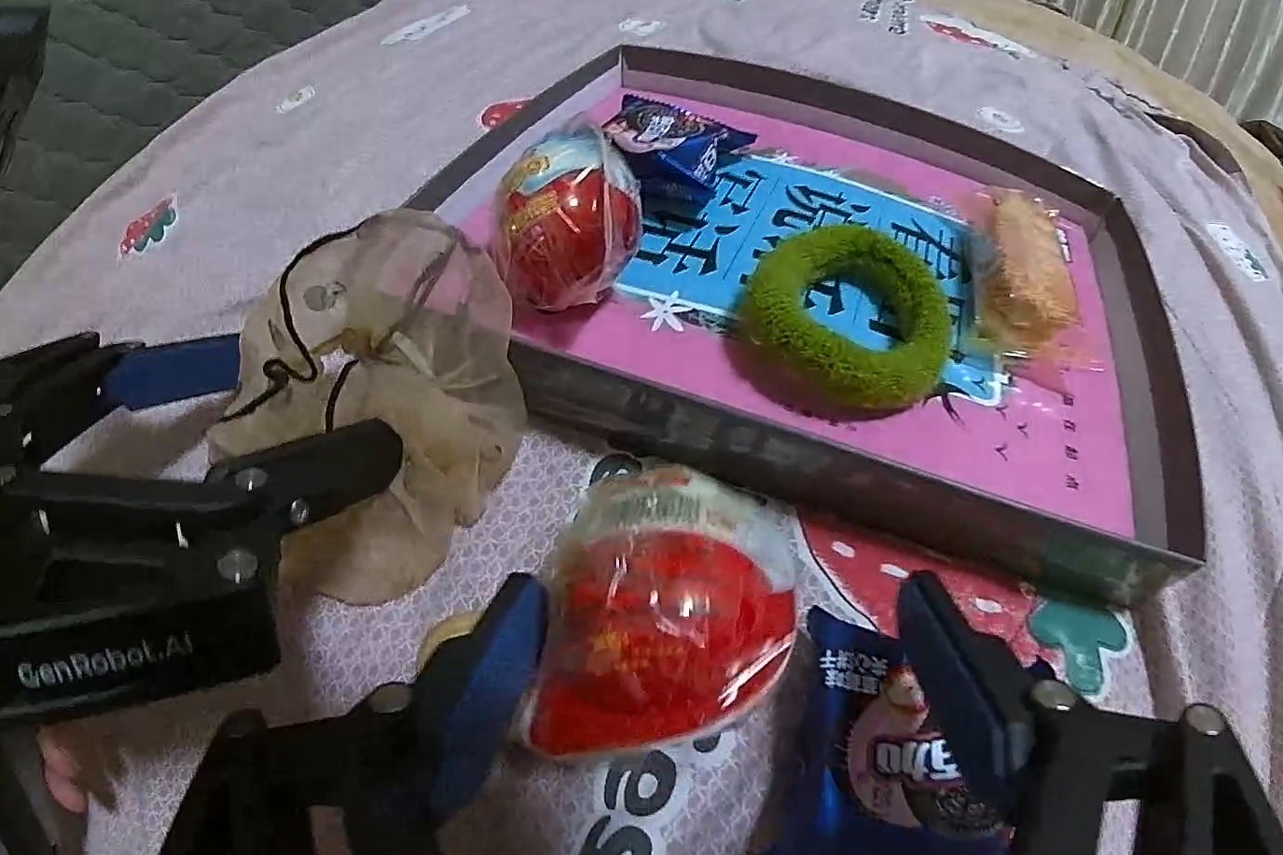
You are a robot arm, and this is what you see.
> What's the grasp width for the green scrunchie?
(1) 28.0 cm
(2) 7.0 cm
(3) 14.0 cm
2
> Need the farther of the green scrunchie and the blue snack packet seen at <675, 149> from the camera.
(1) the green scrunchie
(2) the blue snack packet
2
